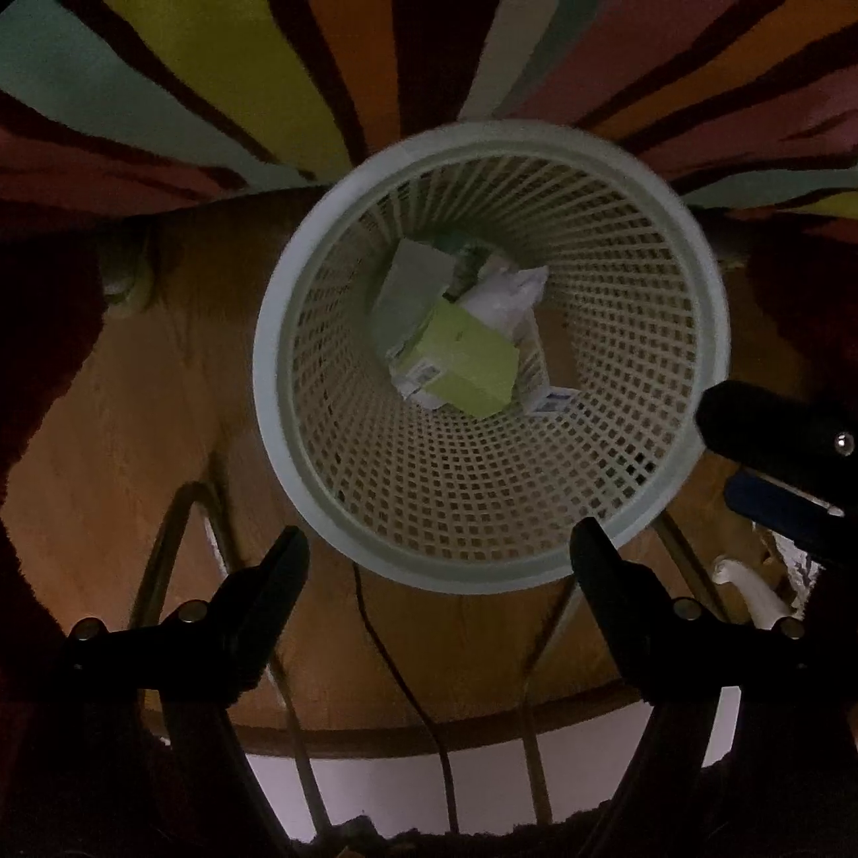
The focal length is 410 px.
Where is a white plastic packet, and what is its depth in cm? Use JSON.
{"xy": [503, 296], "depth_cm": 32.1}
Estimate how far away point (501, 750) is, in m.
0.654
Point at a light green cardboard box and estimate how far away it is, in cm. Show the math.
Position in the image: (462, 362)
Edges: (418, 332), (511, 395)
Size in pixels = sqrt((511 - 418)^2 + (395 - 332)^2) = 112 px
Actual size: about 8.4 cm
Depth = focal length * actual size / size in pixels = 410 * 8.4 / 112 = 30.8 cm
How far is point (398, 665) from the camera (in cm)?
60.1
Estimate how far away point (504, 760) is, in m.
0.633
